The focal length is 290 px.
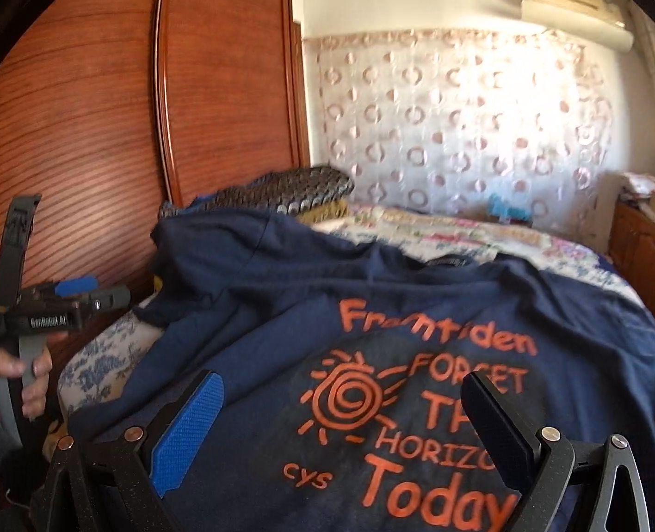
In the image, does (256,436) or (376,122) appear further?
(376,122)

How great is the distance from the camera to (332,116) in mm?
1669

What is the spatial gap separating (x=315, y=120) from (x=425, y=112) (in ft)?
2.31

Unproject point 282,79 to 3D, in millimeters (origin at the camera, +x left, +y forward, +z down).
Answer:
(247, 1256, -974)

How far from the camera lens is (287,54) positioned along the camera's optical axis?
4.055ft

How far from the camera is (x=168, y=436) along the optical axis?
6.3cm

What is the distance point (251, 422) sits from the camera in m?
0.21

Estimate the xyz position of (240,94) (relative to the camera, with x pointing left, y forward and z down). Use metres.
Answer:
(0.388, 1.064, -0.762)

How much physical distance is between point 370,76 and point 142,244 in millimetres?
1505

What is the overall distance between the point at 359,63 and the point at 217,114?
99.1 cm

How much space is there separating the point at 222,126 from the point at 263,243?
2.849ft

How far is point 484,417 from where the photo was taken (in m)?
0.08

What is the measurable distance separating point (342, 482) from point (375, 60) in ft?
6.18

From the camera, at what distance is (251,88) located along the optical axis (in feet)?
3.62

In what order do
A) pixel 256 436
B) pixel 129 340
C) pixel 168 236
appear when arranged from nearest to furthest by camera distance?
pixel 256 436 < pixel 129 340 < pixel 168 236

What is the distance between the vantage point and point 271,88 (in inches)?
47.73

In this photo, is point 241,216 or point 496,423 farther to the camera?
point 241,216

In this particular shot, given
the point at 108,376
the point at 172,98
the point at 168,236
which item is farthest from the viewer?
the point at 172,98

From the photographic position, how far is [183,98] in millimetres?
828

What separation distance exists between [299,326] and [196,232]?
233 mm

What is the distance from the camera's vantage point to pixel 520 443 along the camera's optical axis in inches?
2.16

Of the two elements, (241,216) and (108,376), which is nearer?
(108,376)

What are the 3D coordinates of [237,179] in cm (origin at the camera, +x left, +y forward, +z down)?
(39.1, 117.9, -38.3)
